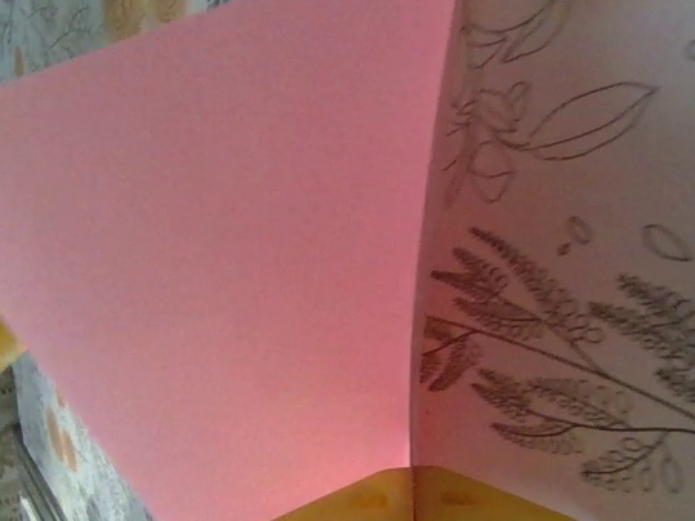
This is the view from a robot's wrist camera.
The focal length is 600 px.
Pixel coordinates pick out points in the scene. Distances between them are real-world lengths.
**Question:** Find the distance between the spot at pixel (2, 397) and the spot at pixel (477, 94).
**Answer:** around 0.648 m

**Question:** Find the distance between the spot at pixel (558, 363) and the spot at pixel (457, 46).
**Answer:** around 0.056 m

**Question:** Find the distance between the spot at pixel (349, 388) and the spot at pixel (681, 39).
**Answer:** around 0.074 m

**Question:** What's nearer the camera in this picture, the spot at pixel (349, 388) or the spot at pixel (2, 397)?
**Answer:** the spot at pixel (349, 388)

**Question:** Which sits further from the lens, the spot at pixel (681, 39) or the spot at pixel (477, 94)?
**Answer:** the spot at pixel (477, 94)

